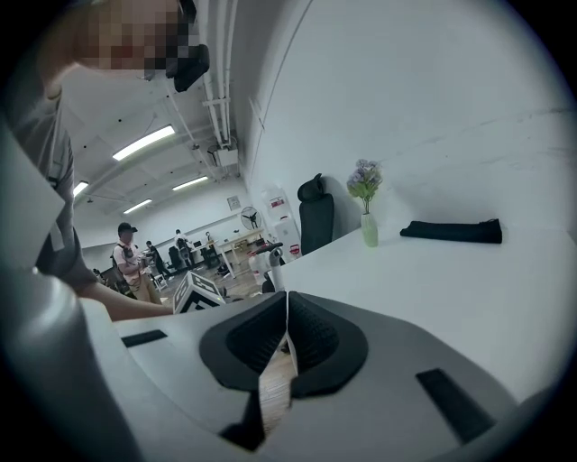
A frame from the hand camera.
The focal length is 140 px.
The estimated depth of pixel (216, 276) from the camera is 3.12 m.
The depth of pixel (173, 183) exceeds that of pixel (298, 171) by 2.47 m.
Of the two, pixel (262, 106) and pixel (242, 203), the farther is pixel (242, 203).
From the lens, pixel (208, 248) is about 4.29 m away.
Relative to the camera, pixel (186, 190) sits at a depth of 4.23 m.
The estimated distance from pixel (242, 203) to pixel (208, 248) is 1.98 m.
